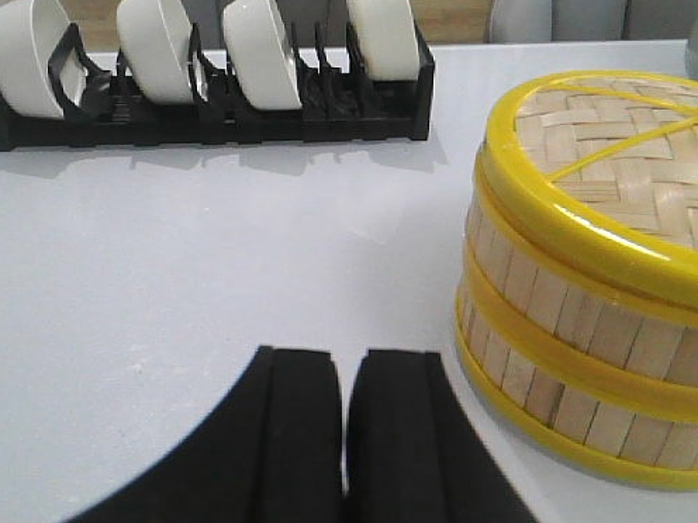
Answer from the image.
Pixel (683, 220) vs pixel (175, 367): is the first one nearer the camera?

yes

what depth is pixel (514, 229) at
Report lengths in cm.

35.3 centimeters

Figure out whether pixel (47, 263) or pixel (413, 423) is nearer the camera.

pixel (413, 423)

Give the depth of pixel (603, 394) relative to the camera. Report lengths in cm.

35.3 centimeters

Guess how far pixel (566, 123) is from the lens. Report lengths in cm.

37.6 centimeters

Measure how far pixel (683, 220) and pixel (603, 394) are from each other. Report lengths in cm.

9.6 centimeters

